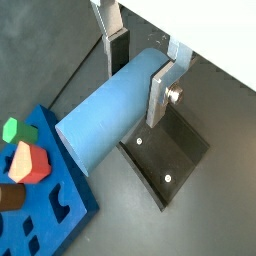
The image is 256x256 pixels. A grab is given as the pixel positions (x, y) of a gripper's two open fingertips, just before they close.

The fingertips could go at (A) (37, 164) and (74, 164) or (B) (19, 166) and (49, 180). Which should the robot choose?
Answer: B

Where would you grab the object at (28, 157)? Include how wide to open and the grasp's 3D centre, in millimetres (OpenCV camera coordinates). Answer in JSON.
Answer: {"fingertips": [[31, 191], [41, 139]], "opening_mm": 77, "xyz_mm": [-175, 53, 307]}

